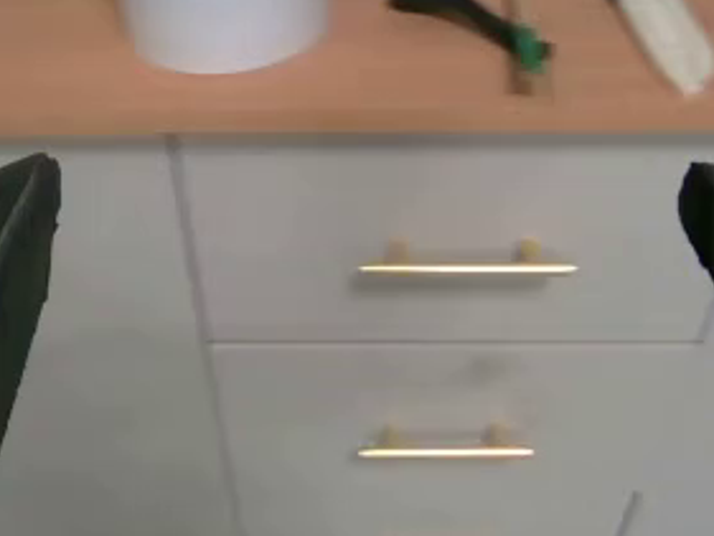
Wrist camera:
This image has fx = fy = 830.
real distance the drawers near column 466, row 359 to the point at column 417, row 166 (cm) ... 19.8
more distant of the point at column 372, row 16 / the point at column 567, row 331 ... point at column 567, row 331
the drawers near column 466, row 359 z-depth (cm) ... 65.1
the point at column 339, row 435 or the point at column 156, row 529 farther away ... point at column 156, row 529
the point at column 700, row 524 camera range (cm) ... 84.1
